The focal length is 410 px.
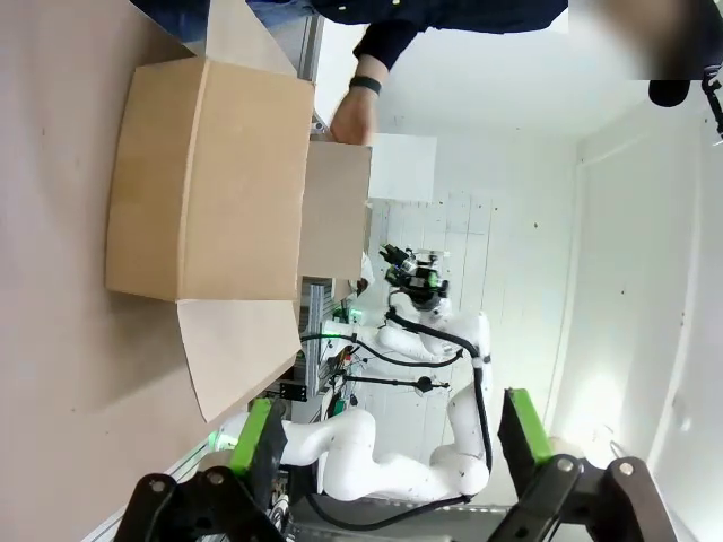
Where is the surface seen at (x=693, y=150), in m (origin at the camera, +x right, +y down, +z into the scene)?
(1.695, -0.737, 1.575)

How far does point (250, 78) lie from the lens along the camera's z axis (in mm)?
377

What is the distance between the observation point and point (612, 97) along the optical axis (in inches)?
82.96

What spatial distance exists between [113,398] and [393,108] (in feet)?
10.08

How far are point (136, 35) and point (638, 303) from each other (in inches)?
103.80

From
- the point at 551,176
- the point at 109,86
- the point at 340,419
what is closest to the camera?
the point at 109,86

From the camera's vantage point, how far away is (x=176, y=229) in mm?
352

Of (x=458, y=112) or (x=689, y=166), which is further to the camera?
(x=458, y=112)

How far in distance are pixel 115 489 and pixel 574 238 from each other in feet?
11.44

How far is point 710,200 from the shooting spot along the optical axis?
146.8 cm

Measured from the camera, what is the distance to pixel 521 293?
326.2 cm

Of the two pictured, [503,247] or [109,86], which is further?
[503,247]

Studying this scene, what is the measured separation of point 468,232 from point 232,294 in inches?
122.22

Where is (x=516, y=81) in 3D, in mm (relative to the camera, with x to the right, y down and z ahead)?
(929, -1323, 2236)

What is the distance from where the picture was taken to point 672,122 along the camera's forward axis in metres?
1.74

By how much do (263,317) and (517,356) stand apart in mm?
3108

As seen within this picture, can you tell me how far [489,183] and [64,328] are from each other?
10.960 feet

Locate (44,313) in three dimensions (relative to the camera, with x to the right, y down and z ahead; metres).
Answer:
(-0.297, 0.020, 0.291)

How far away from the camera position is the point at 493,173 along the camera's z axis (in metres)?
3.23

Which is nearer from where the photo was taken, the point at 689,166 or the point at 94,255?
the point at 94,255

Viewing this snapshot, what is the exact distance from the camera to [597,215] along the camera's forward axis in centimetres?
275.6

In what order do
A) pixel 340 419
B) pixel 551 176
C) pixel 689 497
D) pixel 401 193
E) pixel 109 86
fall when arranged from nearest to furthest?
pixel 109 86 → pixel 340 419 → pixel 689 497 → pixel 401 193 → pixel 551 176

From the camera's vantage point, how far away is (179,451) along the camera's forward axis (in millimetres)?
545
